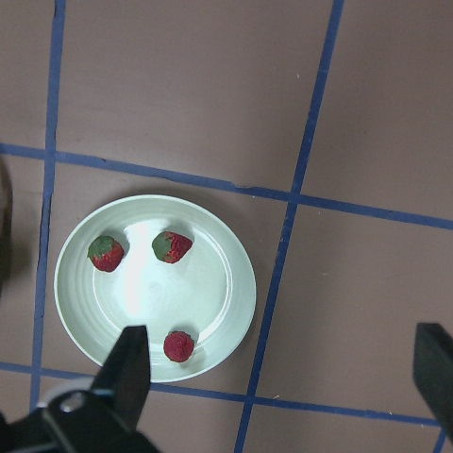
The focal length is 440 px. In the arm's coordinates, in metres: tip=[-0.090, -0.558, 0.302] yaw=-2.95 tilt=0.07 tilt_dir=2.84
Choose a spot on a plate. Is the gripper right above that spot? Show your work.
Plate: pixel (202, 294)
Where the gripper would land: (250, 196)
Gap right in the picture ~ -0.050 m
Gap up in the picture ~ -0.101 m
Picture right, in the arm's axes = (cos(yaw), sin(yaw)) = (cos(-2.95), sin(-2.95)) = (-0.982, -0.190)
Picture up, in the arm's axes = (-sin(yaw), cos(yaw)) = (0.190, -0.982)
Move = gap right * picture right + gap up * picture up = -0.050 * (-0.982, -0.190) + (-0.101) * (0.190, -0.982) = (0.030, 0.109) m
New position = tip + move = (-0.090, -0.558) + (0.030, 0.109) = (-0.060, -0.449) m
Distance to move = sqrt(0.030**2 + 0.109**2) = 0.113 m
Lined up (within 0.02 m)? 0.113 >= 0.02, so no
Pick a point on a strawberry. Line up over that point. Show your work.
Strawberry: pixel (106, 252)
Where the gripper would land: (250, 196)
Gap right in the picture ~ -0.136 m
Gap up in the picture ~ -0.045 m
Picture right, in the arm's axes = (cos(yaw), sin(yaw)) = (cos(-2.95), sin(-2.95)) = (-0.982, -0.190)
Picture up, in the arm's axes = (-sin(yaw), cos(yaw)) = (0.190, -0.982)
Move = gap right * picture right + gap up * picture up = -0.136 * (-0.982, -0.190) + (-0.045) * (0.190, -0.982) = (0.125, 0.070) m
New position = tip + move = (-0.090, -0.558) + (0.125, 0.070) = (0.035, -0.488) m
Distance to move = sqrt(0.125**2 + 0.070**2) = 0.143 m
Lined up before moving (within 0.02 m)? 0.143 >= 0.02, so no
